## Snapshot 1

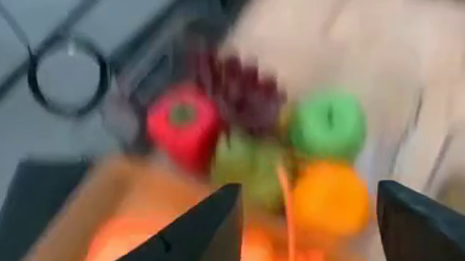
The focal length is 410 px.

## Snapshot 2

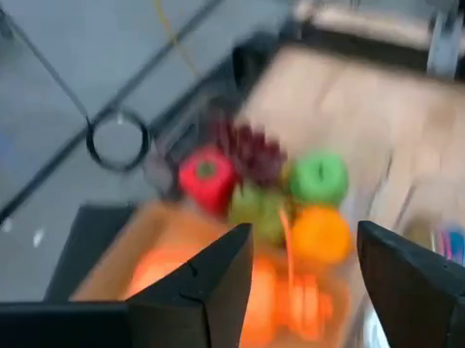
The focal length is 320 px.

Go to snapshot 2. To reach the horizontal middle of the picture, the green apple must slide left.
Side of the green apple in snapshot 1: right.
